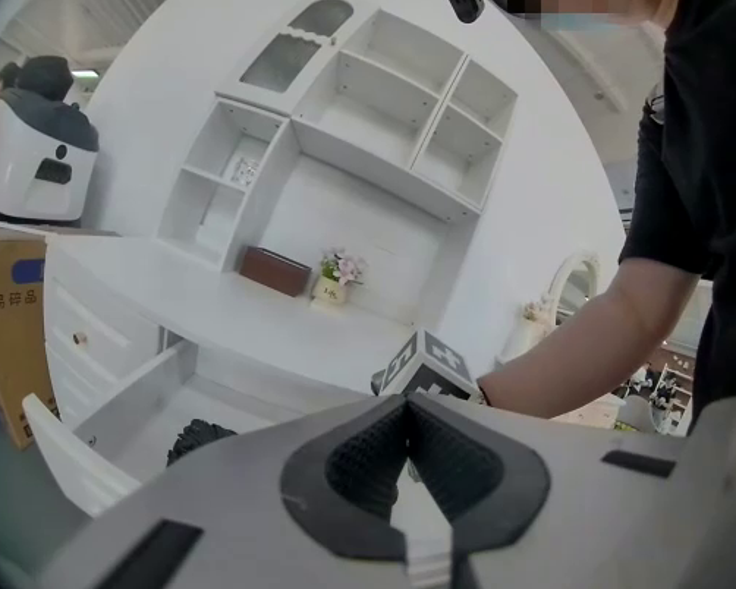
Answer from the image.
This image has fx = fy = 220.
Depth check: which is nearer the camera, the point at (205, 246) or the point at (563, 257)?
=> point at (205, 246)
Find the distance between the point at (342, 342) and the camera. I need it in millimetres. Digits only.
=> 513
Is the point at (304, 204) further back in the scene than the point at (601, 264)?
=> No
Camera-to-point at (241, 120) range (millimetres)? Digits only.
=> 624
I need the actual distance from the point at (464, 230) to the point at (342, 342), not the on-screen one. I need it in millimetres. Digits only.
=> 601
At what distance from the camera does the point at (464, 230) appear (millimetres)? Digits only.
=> 761
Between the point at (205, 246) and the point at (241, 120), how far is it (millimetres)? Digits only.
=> 489
